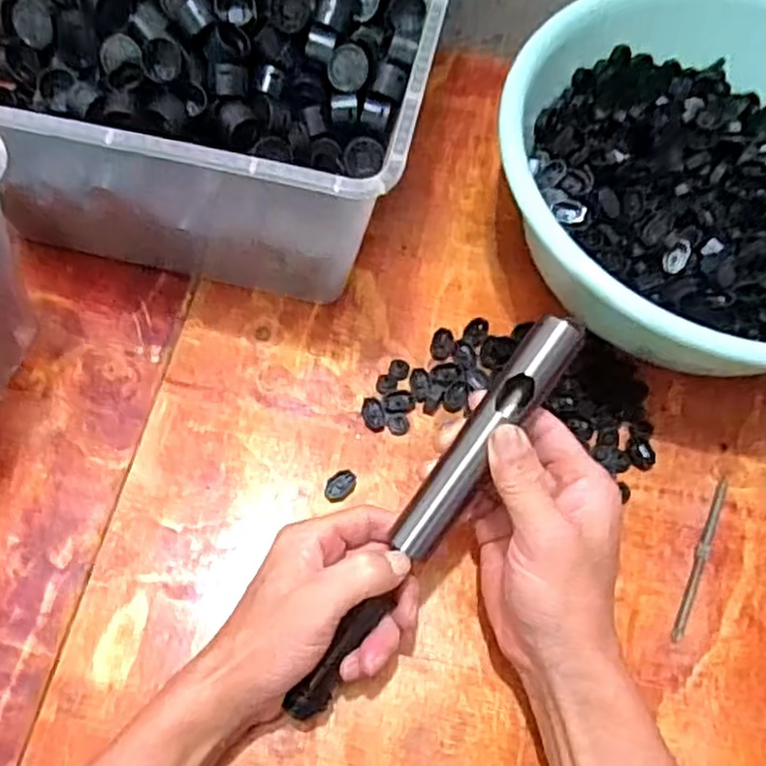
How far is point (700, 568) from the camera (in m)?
0.428
